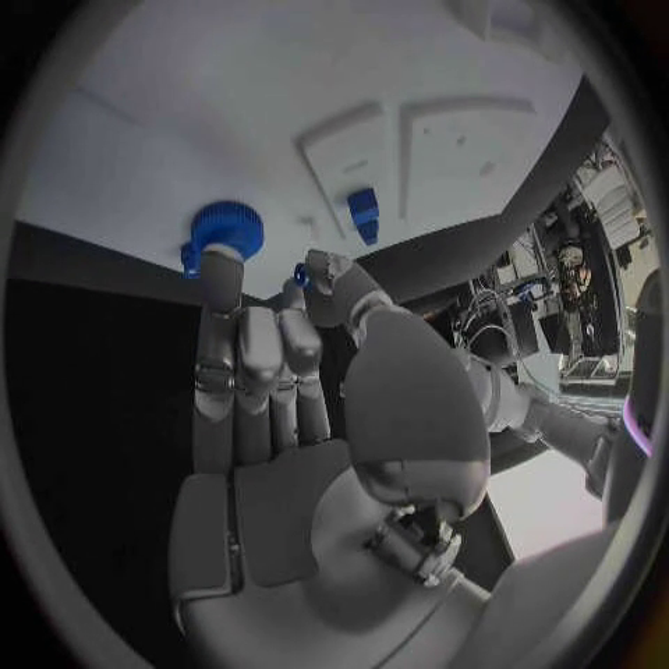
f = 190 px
**Please report the distance between the lens and the blue gear @ (222,227). Round it. Reply in plain English.**
Depth: 12cm.

**Taking depth into account, what's the distance between the blue gear @ (222,227) and the spot at pixel (226,209)? Round it. Reply in plain English.**
I get 1cm.

**Can you tell how far the spot at pixel (226,209) is from the camera? Round it. Reply in plain English.**
It's about 11cm away.

